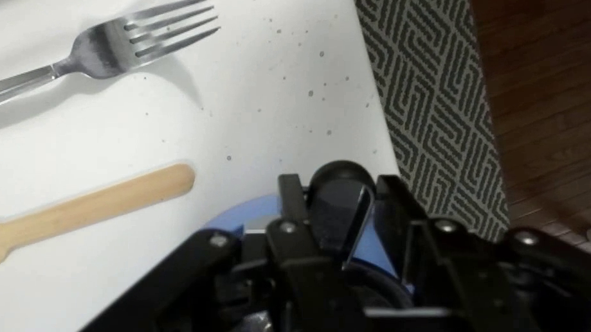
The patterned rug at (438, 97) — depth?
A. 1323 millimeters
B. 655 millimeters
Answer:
A
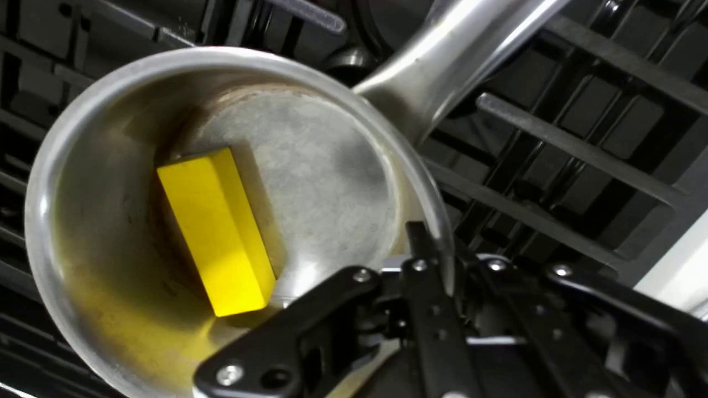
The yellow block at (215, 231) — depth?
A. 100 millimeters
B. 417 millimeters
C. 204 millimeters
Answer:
C
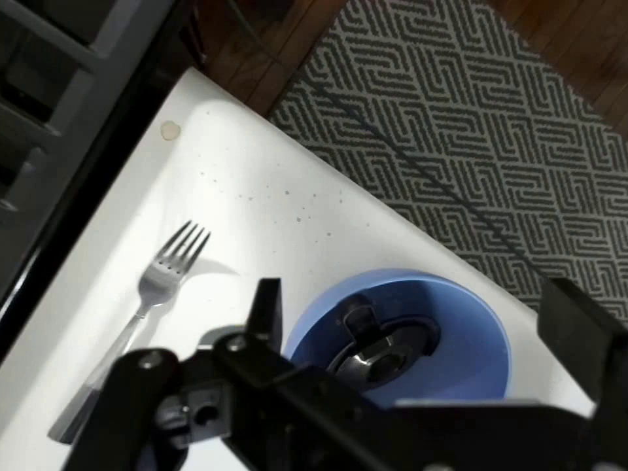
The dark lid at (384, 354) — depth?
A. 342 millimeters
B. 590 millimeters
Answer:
A
